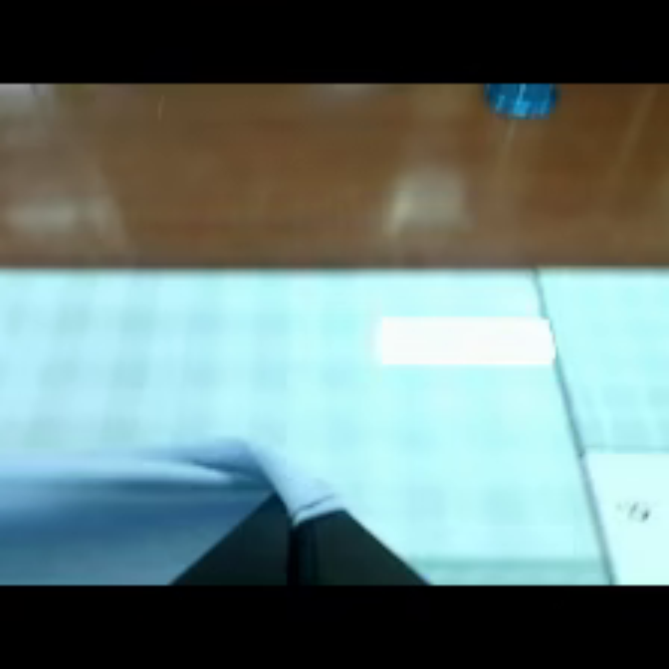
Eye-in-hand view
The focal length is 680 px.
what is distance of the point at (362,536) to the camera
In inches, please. 6.1 in
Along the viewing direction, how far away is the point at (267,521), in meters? 0.164 m
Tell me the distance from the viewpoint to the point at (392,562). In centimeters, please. 14.3 cm
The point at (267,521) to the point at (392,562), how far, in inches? 1.4 in
